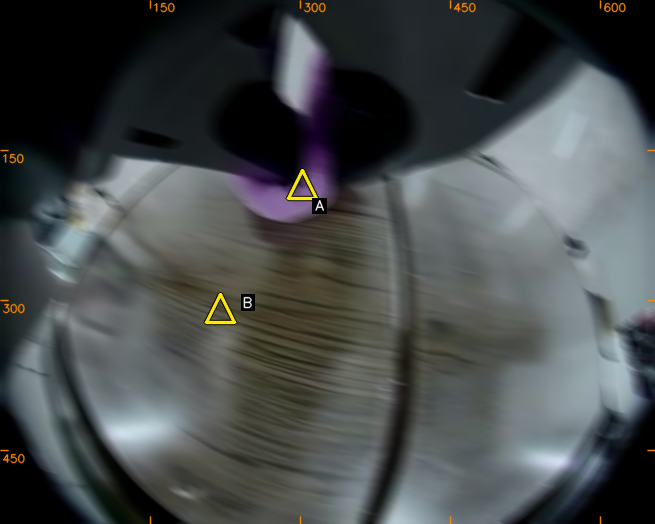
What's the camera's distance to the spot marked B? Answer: 0.063 metres.
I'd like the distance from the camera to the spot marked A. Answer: 0.088 metres.
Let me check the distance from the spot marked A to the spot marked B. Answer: 0.082 metres.
